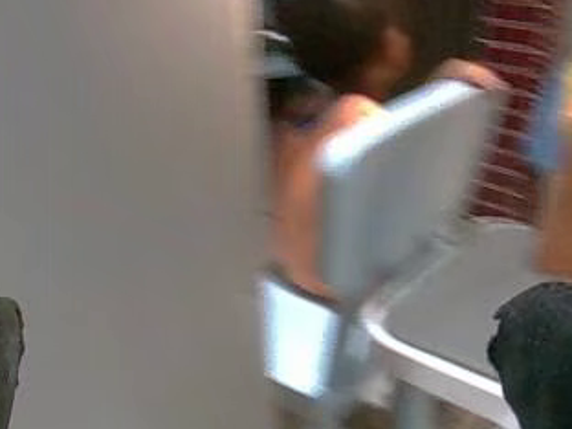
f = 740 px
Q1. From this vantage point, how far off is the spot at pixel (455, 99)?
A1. 916 millimetres

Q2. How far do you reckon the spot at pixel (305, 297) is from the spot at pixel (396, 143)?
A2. 374 millimetres

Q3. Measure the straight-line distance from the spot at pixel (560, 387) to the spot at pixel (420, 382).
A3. 799 millimetres

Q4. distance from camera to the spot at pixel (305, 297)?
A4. 1138 millimetres

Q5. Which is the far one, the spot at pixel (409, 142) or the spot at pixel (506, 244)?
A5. the spot at pixel (506, 244)

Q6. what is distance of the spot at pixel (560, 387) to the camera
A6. 89 millimetres

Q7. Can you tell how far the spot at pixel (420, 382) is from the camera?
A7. 859 millimetres

